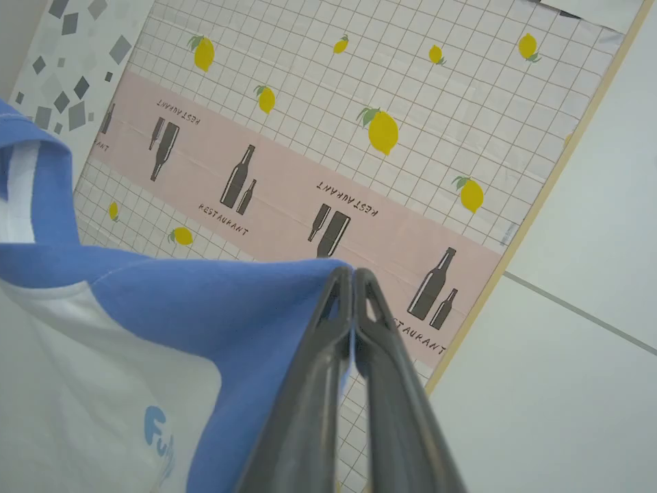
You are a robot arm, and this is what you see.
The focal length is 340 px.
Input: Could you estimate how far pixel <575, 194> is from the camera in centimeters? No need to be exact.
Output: 82 cm
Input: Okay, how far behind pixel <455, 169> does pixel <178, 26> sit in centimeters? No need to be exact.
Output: 26 cm
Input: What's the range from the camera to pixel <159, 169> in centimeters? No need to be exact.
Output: 104 cm
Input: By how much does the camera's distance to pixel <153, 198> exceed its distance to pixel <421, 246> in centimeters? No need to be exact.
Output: 23 cm
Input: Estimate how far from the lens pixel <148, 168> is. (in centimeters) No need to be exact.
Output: 105 cm
